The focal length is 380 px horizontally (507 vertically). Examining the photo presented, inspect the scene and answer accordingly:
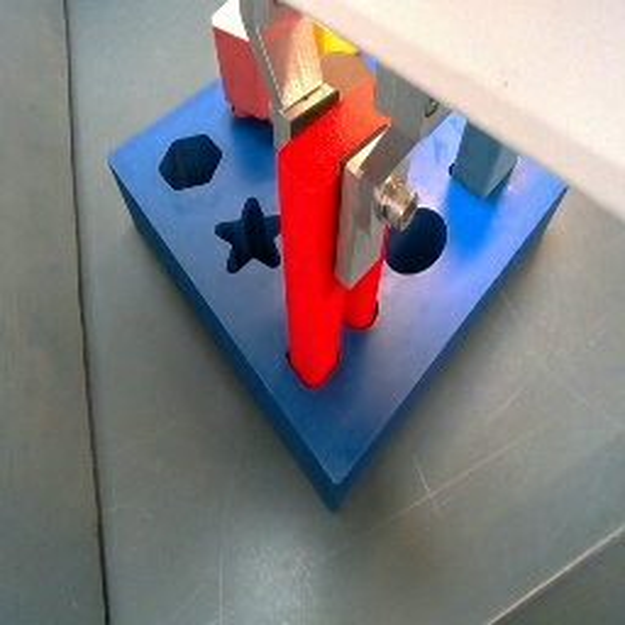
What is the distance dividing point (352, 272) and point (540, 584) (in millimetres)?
164

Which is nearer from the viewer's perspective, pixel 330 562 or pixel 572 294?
pixel 330 562

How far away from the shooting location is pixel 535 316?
0.261 metres

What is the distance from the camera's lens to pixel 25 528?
184 mm

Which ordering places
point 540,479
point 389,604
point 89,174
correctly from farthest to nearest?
point 89,174 > point 540,479 > point 389,604

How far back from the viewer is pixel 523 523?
207mm

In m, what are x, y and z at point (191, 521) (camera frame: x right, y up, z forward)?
(-0.063, -0.086, 0.212)

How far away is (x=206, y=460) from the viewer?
0.742ft

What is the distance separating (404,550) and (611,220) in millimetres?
254

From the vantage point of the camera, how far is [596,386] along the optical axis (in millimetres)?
238

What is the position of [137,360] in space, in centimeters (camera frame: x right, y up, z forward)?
(-11.2, -2.2, 25.5)

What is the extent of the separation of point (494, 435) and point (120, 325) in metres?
0.250

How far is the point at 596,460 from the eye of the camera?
0.721 ft

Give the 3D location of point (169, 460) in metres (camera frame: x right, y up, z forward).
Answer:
(-0.080, -0.065, 0.226)

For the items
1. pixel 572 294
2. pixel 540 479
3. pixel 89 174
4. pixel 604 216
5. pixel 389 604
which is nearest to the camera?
pixel 389 604

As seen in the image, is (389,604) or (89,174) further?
(89,174)

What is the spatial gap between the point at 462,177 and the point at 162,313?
213 mm

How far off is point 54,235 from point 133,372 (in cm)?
10.5

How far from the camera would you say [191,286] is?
0.744ft

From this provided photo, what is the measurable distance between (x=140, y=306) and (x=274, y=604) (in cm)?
17.3

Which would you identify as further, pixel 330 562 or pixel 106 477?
pixel 106 477

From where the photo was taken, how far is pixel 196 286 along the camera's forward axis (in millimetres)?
216

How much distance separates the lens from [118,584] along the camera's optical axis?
0.200m
